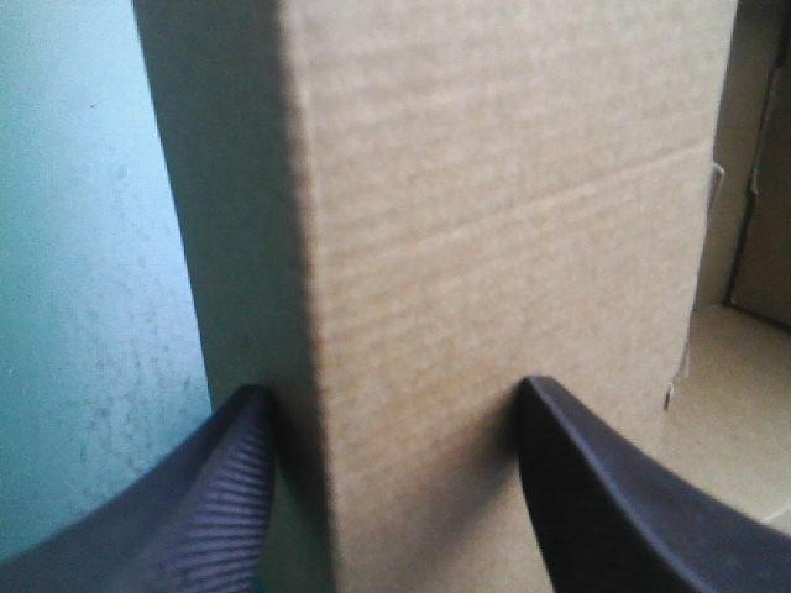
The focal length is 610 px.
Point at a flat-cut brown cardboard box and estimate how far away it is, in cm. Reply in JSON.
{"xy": [443, 198], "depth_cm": 9.3}
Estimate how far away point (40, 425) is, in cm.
27.6
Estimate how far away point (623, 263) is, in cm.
12.9
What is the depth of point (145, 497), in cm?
7.8
